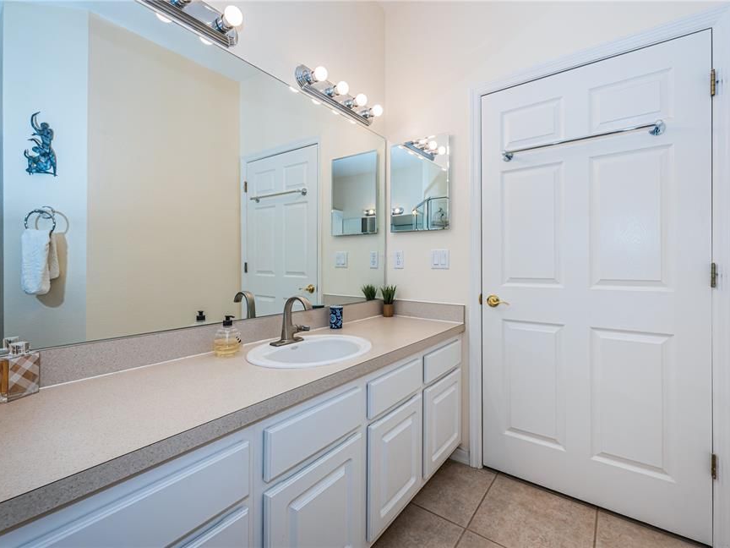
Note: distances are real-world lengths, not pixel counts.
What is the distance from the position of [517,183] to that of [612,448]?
132 centimetres

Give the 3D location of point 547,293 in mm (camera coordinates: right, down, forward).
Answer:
(908, 98, 1667)

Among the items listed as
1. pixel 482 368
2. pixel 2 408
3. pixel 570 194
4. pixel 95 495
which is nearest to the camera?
pixel 95 495

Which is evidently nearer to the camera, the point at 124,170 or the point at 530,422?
the point at 124,170

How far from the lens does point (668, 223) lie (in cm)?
138

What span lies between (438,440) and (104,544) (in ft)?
4.49

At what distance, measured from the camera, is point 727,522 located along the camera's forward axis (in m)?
1.27

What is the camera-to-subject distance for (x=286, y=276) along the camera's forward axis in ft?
5.52

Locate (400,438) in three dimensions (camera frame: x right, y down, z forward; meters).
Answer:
(0.15, 0.66, 1.39)

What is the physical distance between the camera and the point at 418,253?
2.12 meters

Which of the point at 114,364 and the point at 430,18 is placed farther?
the point at 430,18

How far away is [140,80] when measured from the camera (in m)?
1.19

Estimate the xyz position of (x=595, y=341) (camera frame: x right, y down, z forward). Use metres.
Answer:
(1.07, 0.31, 1.55)

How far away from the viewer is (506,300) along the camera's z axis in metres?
1.79

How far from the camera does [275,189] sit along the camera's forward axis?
1618 millimetres

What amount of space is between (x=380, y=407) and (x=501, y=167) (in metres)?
1.35

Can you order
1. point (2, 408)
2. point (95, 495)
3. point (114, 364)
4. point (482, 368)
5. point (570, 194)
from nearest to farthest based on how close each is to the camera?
point (95, 495)
point (2, 408)
point (114, 364)
point (570, 194)
point (482, 368)

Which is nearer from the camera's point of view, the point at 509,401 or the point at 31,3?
the point at 31,3

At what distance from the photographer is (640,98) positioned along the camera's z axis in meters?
1.42

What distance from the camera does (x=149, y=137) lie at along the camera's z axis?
1.21 meters

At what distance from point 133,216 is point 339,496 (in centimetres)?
112

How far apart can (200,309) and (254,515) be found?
2.43ft

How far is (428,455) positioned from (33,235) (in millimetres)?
1637
